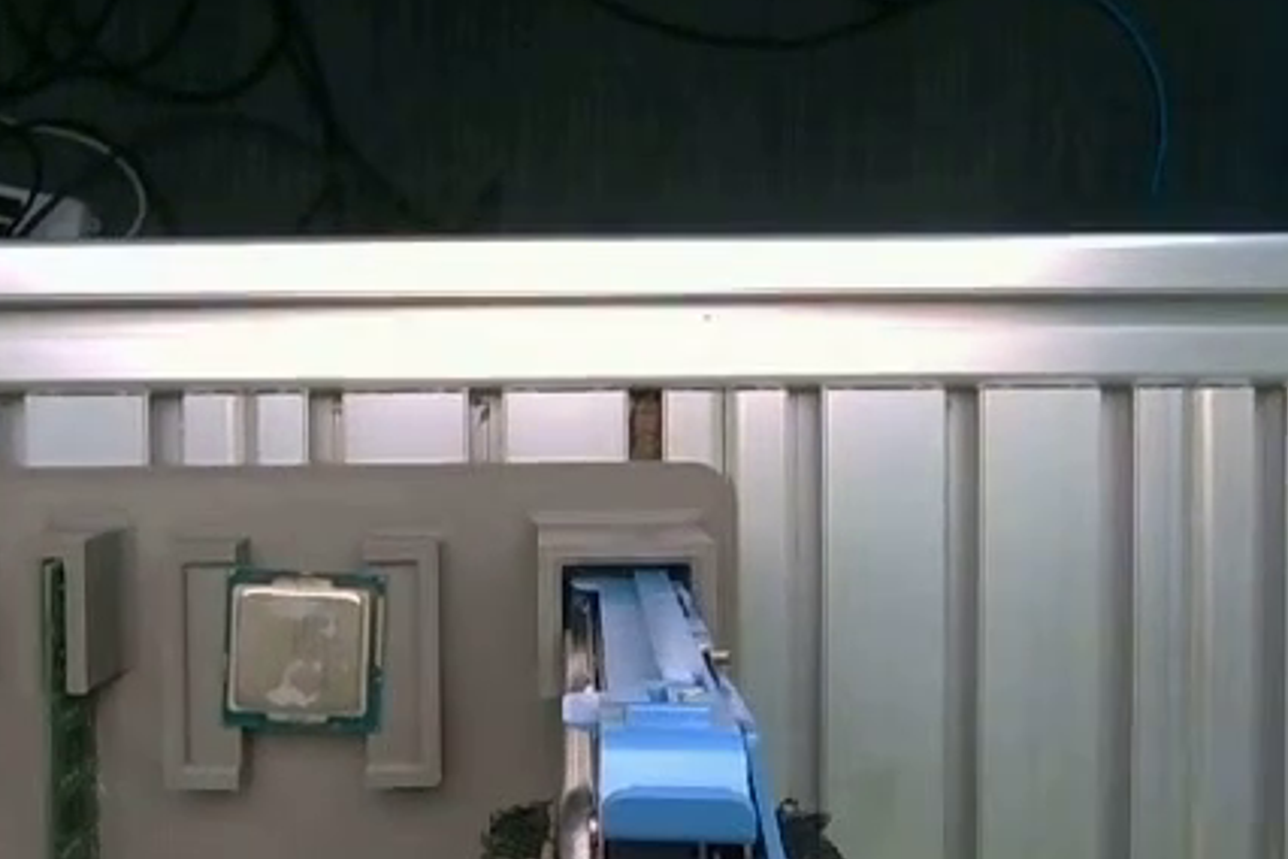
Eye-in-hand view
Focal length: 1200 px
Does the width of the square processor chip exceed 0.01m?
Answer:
yes
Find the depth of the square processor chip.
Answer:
0.278m
